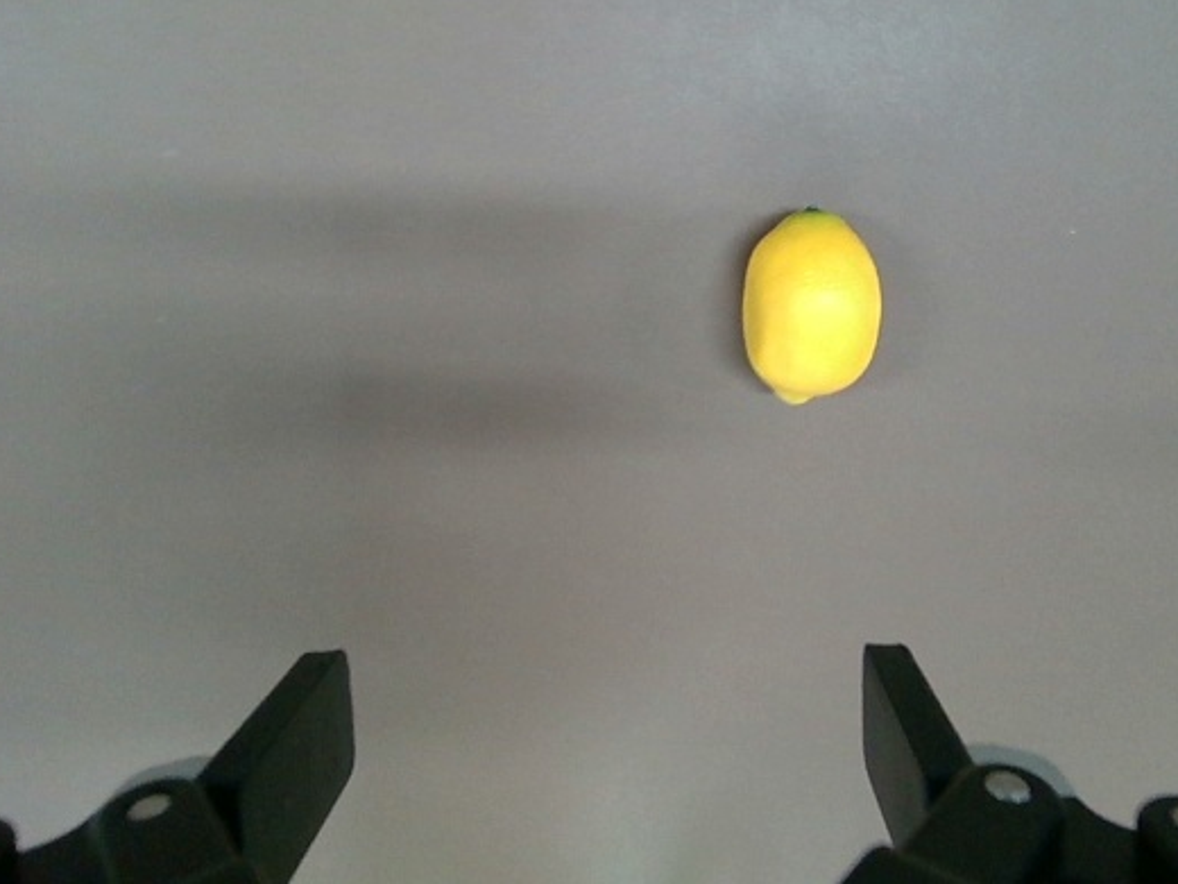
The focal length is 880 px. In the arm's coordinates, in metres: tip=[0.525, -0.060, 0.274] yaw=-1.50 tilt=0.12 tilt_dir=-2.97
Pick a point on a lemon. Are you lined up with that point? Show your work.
Lemon: pixel (812, 282)
Spot straight below the gripper: (629, 328)
Error right in the image: about 0.081 m
Error up in the image: about 0.031 m
Image right, in the arm's axes = (cos(yaw), sin(yaw)) = (cos(-1.50), sin(-1.50)) = (0.071, -0.997)
Image up, in the arm's axes = (-sin(yaw), cos(yaw)) = (0.997, 0.071)
Move = error right * image right + error up * image up = 0.081 * (0.071, -0.997) + 0.031 * (0.997, 0.071) = (0.037, -0.079) m
Goal = tip + move = (0.525, -0.060) + (0.037, -0.079) = (0.562, -0.139) m
Length of the move = sqrt(0.037^2 + (-0.079)^2) = 0.087 m
Lined up (within 0.02 m)? 0.087 >= 0.02, so no
